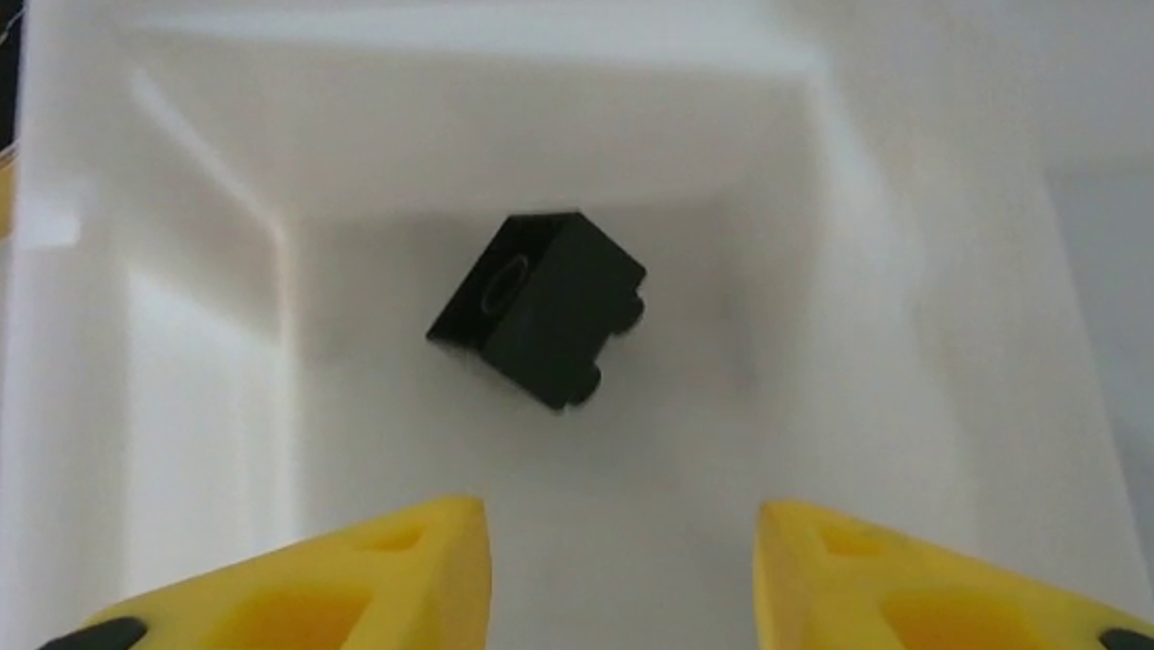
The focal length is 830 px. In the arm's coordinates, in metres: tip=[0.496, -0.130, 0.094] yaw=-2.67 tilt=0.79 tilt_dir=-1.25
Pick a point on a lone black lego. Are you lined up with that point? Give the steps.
Lone black lego: pixel (539, 306)
Where the gripper would land, going straight down: (568, 526)
Offset right in the image ~ -0.009 m
Offset up in the image ~ 0.038 m
Image right, in the arm's axes = (cos(yaw), sin(yaw)) = (cos(-2.67), sin(-2.67)) = (-0.891, -0.454)
Image up, in the arm's axes = (-sin(yaw), cos(yaw)) = (0.454, -0.891)
Move = offset right * image right + offset up * image up = -0.009 * (-0.891, -0.454) + 0.038 * (0.454, -0.891) = (0.025, -0.030) m
Goal = tip + move = (0.496, -0.130) + (0.025, -0.030) = (0.521, -0.160) m
Distance to move = sqrt(0.025**2 + (-0.030)**2) = 0.039 m
Lined up (within 0.02 m)? 0.039 >= 0.02, so no
